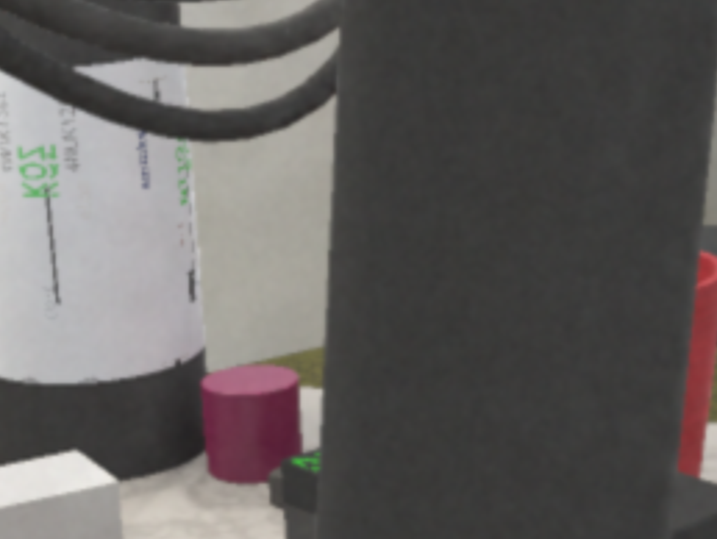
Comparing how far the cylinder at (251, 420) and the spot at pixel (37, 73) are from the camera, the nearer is the spot at pixel (37, 73).
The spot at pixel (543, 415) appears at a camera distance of 224 millimeters.
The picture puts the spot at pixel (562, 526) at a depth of 228 millimeters.
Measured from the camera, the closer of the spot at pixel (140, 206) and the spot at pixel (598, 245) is the spot at pixel (598, 245).
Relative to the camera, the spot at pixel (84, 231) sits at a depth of 716 millimeters.
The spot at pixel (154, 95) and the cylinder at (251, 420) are 123 millimeters apart.
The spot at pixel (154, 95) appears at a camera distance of 721 millimeters.
